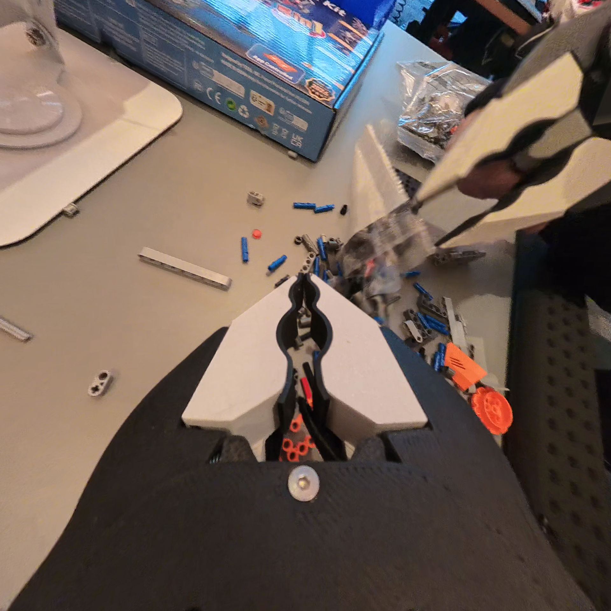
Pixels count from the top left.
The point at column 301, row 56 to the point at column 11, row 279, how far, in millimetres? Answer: 318
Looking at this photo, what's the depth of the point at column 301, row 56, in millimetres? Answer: 262
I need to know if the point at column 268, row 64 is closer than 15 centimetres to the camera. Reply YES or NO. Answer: NO
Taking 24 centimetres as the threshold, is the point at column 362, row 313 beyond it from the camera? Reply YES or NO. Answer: NO
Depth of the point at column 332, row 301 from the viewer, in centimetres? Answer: 11.0
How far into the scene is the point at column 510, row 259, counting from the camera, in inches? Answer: 13.4
